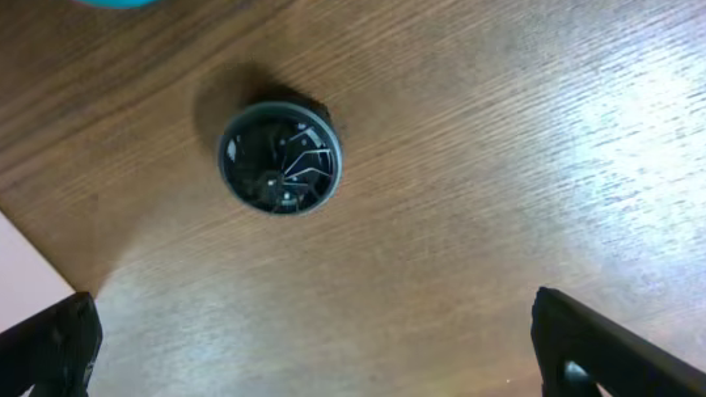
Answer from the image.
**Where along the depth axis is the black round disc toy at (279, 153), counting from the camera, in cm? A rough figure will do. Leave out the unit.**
17

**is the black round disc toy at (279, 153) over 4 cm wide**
Yes.

